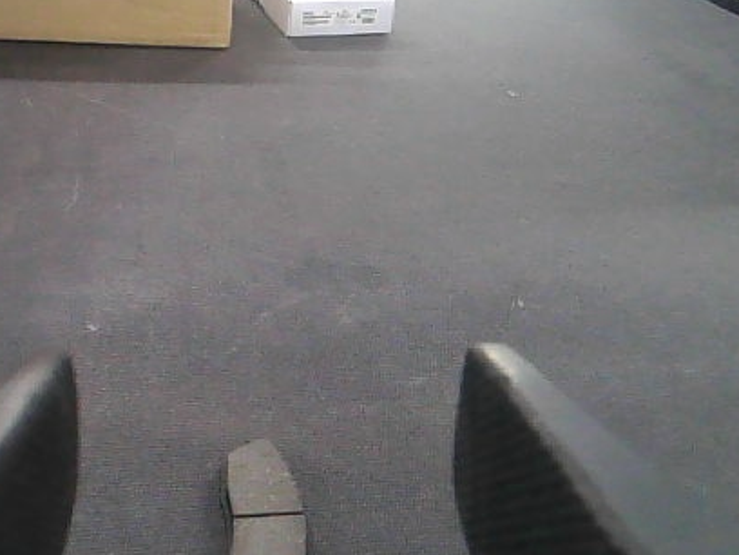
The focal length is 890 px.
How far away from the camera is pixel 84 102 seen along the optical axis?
2.725 feet

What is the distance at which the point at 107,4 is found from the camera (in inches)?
37.36

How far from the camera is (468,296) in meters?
0.610

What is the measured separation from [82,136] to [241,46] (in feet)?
1.034

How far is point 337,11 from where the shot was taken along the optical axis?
107.7cm

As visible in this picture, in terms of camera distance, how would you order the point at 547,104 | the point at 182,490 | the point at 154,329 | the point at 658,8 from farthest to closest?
the point at 658,8 > the point at 547,104 > the point at 154,329 > the point at 182,490

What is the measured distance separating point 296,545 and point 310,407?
0.105m

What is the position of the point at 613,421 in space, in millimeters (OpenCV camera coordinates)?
(131, 77, 518)

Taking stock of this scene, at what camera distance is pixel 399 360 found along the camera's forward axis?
540 millimetres

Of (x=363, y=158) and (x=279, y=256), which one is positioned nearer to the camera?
(x=279, y=256)

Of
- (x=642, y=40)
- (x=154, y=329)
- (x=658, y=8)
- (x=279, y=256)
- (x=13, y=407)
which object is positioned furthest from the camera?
(x=658, y=8)

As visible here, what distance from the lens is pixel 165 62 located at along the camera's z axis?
952 mm

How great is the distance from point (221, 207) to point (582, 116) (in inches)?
16.85

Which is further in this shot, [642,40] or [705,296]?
[642,40]

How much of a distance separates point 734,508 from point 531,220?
29.1 cm

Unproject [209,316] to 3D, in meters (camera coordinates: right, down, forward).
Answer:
(-0.099, 0.025, 0.553)

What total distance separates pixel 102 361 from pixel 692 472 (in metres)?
0.318

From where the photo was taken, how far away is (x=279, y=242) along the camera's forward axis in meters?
0.642

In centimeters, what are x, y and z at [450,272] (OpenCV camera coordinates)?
(5.6, -0.4, 63.3)

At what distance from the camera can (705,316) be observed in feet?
2.044

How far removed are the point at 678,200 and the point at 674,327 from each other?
0.670 ft

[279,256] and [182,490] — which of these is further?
[279,256]

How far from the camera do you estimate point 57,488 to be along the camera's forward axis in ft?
0.354
